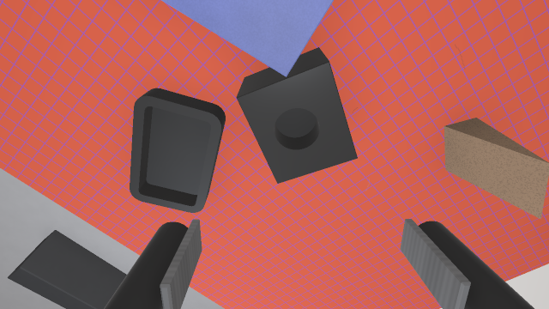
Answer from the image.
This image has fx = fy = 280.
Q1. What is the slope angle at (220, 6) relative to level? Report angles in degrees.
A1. 0°

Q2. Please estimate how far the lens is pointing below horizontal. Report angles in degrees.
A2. 60°

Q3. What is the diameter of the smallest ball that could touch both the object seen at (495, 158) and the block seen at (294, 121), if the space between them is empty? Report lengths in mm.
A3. 78 millimetres

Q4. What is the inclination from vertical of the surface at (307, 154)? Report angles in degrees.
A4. 90°

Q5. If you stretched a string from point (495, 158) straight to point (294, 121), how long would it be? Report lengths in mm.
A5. 136 millimetres

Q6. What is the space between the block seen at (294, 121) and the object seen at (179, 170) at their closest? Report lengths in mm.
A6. 25 millimetres

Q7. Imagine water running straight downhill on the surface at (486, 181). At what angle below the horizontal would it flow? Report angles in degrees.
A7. 71°

